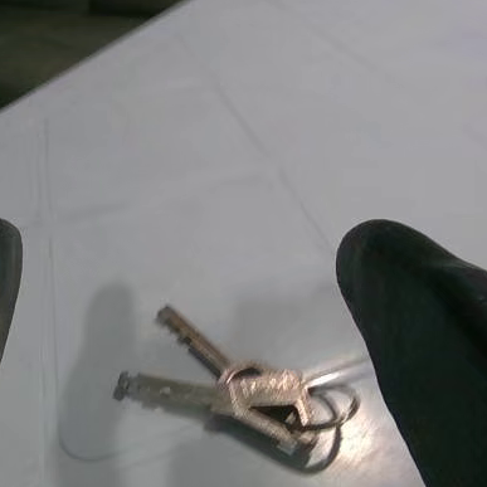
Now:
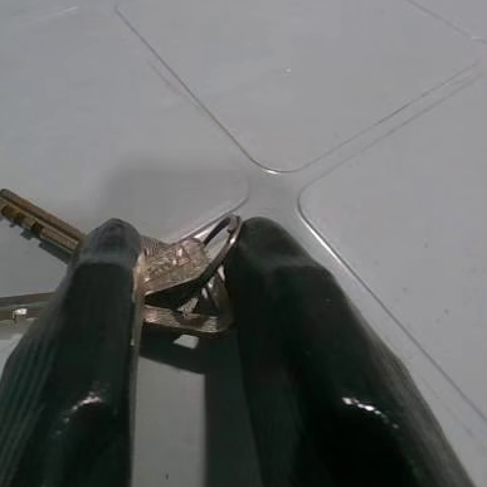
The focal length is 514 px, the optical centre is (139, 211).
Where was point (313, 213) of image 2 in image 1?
hidden
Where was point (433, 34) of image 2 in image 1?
out of view
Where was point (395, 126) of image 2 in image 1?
out of view
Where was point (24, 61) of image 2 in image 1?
[203, 206]
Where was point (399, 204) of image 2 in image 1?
out of view
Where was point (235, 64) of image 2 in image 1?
hidden
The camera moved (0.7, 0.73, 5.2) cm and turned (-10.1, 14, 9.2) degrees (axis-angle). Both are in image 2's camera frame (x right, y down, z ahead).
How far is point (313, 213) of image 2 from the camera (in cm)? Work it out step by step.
In image 1: hidden, so can't triangulate
Estimated depth ≈ 12.0 cm
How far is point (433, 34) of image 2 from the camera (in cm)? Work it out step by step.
In image 1: out of view, so can't triangulate
Estimated depth ≈ 17.3 cm
